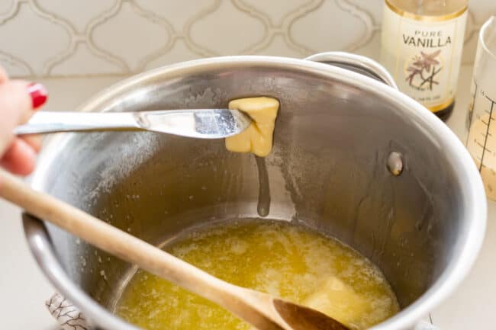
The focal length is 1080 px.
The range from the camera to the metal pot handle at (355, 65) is 66.3 cm.
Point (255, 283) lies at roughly 66.7 cm from the camera.
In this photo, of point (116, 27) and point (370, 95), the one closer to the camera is point (370, 95).
